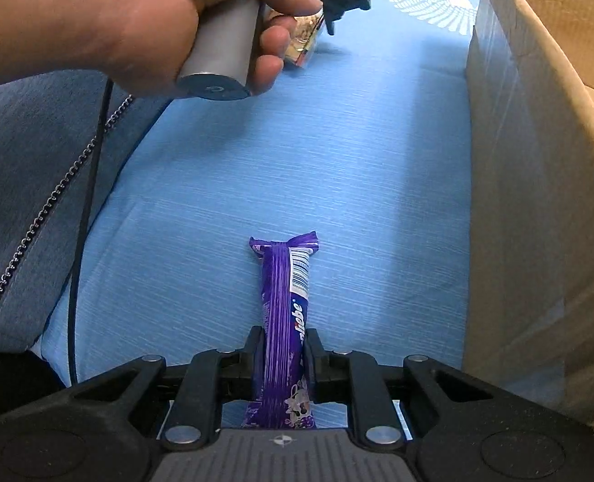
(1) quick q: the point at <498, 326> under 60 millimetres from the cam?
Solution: No.
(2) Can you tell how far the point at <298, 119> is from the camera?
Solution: 264 millimetres.
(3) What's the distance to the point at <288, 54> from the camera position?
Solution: 283 millimetres.
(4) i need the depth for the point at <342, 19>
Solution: 368 millimetres.
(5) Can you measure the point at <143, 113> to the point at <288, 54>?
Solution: 147 millimetres.
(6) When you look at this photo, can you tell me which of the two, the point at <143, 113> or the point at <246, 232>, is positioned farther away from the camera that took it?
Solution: The point at <143, 113>.
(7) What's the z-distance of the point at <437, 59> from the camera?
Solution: 299 millimetres.
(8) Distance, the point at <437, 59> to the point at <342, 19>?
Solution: 145 millimetres.
